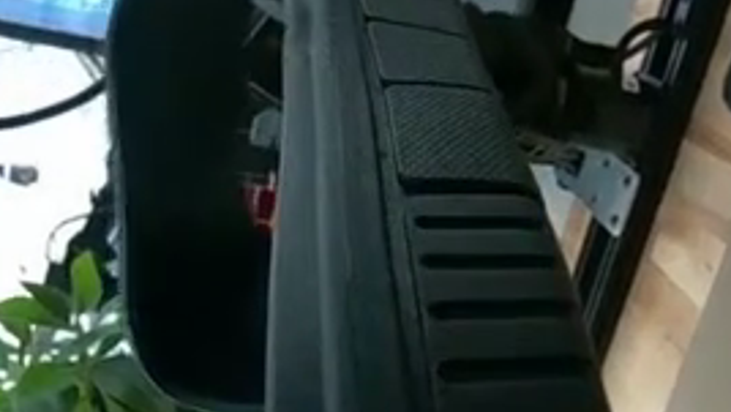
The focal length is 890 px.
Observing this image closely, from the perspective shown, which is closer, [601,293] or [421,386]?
[421,386]

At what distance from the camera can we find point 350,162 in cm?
8.7

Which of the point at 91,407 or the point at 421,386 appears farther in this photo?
the point at 91,407

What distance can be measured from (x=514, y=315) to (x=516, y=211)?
0.48 inches

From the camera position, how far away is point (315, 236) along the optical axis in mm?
86

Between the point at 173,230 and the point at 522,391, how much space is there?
0.124 m

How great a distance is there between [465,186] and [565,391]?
0.077 feet

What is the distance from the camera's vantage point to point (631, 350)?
0.645 m

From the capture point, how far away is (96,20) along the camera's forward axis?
37.63 inches

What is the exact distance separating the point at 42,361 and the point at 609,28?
650 millimetres

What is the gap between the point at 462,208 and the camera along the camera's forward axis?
0.277 ft

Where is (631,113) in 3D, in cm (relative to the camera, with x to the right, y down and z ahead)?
(19.1, -6.5, 65.0)

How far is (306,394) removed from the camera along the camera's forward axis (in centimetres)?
7.8

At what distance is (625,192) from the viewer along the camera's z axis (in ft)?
2.191

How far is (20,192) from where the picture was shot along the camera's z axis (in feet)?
13.106

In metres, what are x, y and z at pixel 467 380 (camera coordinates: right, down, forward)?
(0.008, 0.015, 0.073)

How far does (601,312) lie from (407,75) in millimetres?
623

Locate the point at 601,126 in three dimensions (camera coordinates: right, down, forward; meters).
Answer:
(0.170, -0.056, 0.653)

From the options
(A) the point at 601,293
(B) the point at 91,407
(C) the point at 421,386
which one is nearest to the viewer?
(C) the point at 421,386

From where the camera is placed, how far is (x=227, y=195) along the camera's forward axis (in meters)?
0.185

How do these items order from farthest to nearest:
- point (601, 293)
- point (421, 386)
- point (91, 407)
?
point (601, 293)
point (91, 407)
point (421, 386)
